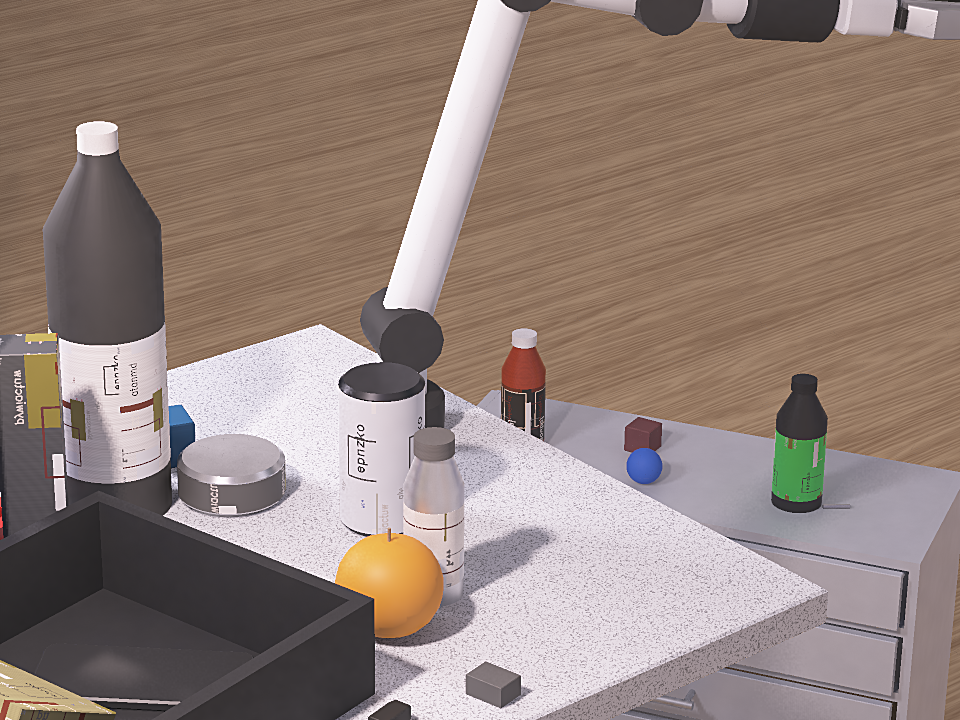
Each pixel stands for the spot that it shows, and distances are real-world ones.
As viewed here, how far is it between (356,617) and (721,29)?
4687 millimetres

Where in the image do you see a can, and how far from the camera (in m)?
(231, 475), 2.065 m

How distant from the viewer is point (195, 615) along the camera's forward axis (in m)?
1.911

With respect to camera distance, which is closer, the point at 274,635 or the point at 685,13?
the point at 274,635

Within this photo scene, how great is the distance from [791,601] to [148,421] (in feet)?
1.653

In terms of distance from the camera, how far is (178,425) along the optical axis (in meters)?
2.140

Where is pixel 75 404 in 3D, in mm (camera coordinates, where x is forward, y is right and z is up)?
(2018, -306, -34)

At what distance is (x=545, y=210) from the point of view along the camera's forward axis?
5.231 m

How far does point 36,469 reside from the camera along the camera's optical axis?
6.339 ft

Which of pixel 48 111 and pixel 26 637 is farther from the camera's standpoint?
pixel 48 111

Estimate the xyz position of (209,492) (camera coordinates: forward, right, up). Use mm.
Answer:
(2066, -209, -103)

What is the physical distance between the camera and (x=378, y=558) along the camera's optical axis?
1.877 m

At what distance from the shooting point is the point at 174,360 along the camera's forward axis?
4.559m

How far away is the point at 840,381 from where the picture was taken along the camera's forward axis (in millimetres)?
4510

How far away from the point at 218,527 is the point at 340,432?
0.409 ft

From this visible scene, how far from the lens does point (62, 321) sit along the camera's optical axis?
1996mm

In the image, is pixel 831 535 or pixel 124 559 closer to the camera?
pixel 124 559

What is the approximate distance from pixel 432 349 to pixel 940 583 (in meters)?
1.174
